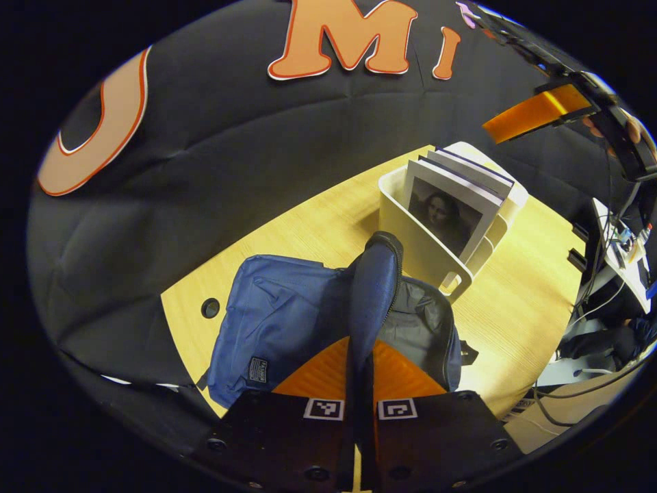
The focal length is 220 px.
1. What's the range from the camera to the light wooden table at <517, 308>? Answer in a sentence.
Along the camera's viewing axis, the light wooden table at <517, 308> is 361 mm out.
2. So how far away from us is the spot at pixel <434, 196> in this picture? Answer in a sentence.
The distance between the lens and the spot at pixel <434, 196> is 327 mm.
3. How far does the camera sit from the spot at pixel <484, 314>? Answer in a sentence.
The camera sees the spot at pixel <484, 314> at a depth of 377 mm.
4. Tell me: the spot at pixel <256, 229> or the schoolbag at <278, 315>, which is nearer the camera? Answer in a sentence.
From the camera's viewpoint, the closer of the spot at pixel <256, 229> and the schoolbag at <278, 315> is the schoolbag at <278, 315>.
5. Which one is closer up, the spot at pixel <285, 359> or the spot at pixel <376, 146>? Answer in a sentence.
Of the spot at pixel <285, 359> and the spot at pixel <376, 146>, the shallower in depth is the spot at pixel <285, 359>.
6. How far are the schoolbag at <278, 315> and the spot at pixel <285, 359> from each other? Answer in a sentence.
A straight line from the schoolbag at <278, 315> to the spot at pixel <285, 359> would be 85 mm long.
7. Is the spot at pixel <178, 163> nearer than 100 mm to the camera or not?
no
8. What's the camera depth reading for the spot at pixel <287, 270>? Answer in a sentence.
The image puts the spot at pixel <287, 270> at a depth of 390 mm.
